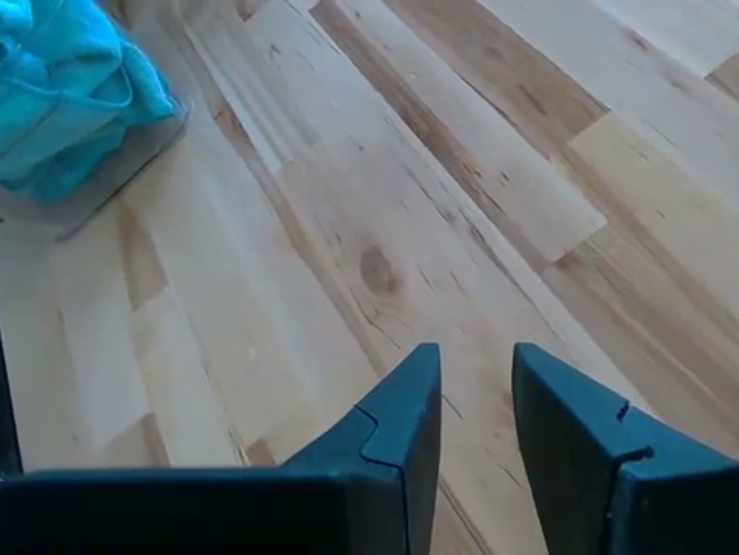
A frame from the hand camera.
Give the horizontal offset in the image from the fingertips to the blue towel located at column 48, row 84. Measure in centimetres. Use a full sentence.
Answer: The lateral move that lines the hand up with the blue towel located at column 48, row 84 is 24 centimetres to the left.
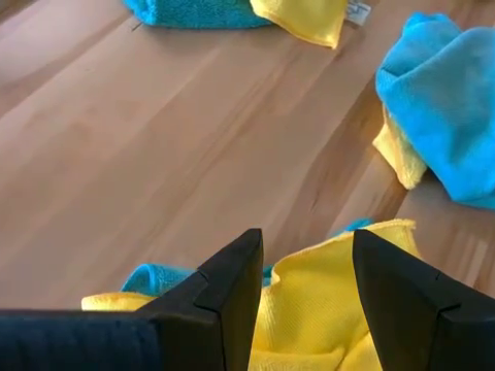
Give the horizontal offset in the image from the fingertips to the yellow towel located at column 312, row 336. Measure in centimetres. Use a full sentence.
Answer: The lateral move that lines the hand up with the yellow towel located at column 312, row 336 is 1 centimetre to the right.
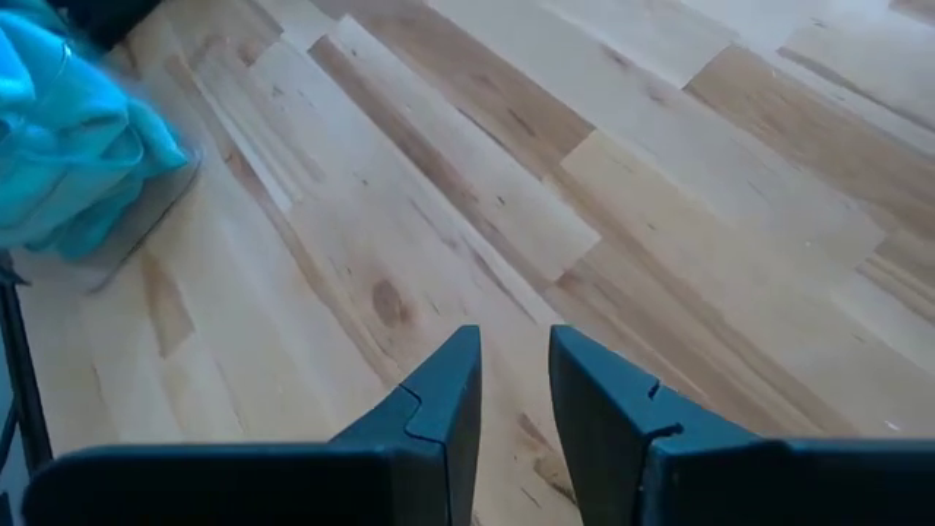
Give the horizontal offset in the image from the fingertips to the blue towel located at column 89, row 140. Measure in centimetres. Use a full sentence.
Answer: The lateral move that lines the hand up with the blue towel located at column 89, row 140 is 26 centimetres to the left.
